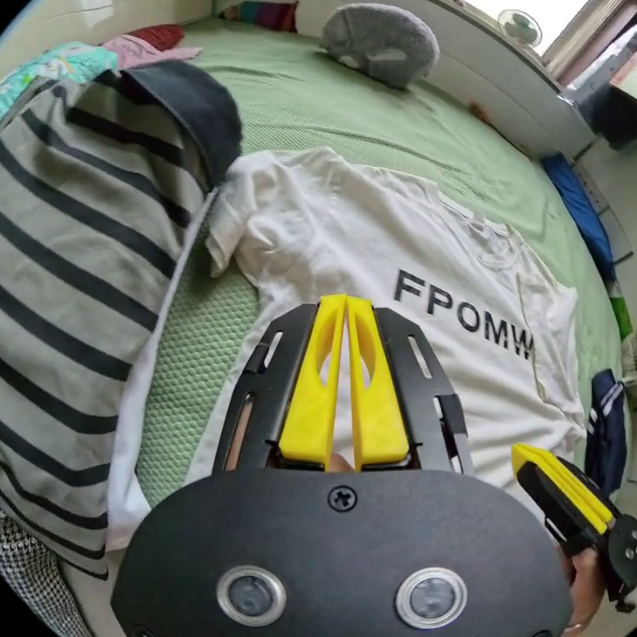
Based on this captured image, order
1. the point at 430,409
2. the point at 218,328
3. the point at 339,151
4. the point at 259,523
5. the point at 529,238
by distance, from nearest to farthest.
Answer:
1. the point at 259,523
2. the point at 430,409
3. the point at 218,328
4. the point at 339,151
5. the point at 529,238

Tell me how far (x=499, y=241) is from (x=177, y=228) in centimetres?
47.1

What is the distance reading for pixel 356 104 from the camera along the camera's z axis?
439 millimetres

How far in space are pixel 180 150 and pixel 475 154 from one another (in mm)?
792

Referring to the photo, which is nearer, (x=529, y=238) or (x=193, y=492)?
(x=193, y=492)

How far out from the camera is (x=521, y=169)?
651 mm

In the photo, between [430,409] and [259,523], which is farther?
[430,409]

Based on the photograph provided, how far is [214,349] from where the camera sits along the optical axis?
0.665 ft

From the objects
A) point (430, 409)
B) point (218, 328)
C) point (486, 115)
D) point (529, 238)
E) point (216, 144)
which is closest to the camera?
point (430, 409)

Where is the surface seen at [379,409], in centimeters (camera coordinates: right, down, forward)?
(1.9, 2.8, 7.2)

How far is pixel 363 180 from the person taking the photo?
11.02 inches

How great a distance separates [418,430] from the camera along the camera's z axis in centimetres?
6.5

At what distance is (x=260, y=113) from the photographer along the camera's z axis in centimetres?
32.8

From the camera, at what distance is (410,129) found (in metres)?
0.46

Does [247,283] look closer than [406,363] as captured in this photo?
No

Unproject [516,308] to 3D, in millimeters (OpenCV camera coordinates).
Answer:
(314, -17, 311)

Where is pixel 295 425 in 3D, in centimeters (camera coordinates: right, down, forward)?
(-0.7, 3.2, 7.0)

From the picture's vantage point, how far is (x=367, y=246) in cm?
27.2

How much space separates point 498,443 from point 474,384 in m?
0.09

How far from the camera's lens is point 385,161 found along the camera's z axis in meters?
0.36

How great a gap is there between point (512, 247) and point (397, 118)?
0.42 m

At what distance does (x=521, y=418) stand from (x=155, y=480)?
16.77 inches
